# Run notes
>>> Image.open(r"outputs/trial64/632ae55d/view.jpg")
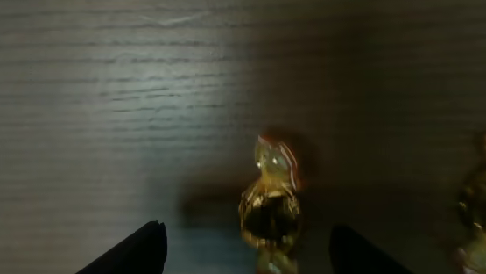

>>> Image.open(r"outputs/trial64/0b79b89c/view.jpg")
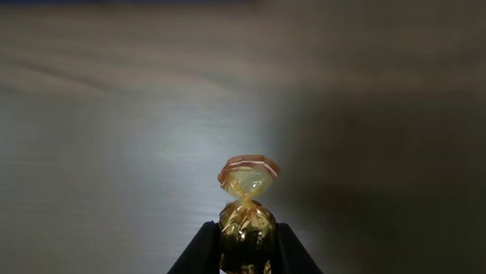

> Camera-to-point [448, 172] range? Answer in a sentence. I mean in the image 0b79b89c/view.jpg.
The z-distance from the camera to point [448, 172] is 17.4 cm.
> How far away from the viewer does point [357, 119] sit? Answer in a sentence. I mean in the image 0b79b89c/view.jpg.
From the look of it, point [357, 119] is 18.1 cm from the camera.
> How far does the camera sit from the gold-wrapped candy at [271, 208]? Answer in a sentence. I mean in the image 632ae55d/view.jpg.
From the look of it, the gold-wrapped candy at [271, 208] is 9.8 cm from the camera.
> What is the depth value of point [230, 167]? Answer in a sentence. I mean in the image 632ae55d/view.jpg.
Looking through the camera, point [230, 167] is about 10.9 cm away.
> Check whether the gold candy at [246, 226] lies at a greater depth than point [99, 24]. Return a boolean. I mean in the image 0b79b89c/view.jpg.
False
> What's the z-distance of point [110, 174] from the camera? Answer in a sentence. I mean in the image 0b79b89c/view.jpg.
The range from the camera to point [110, 174] is 20.2 cm.
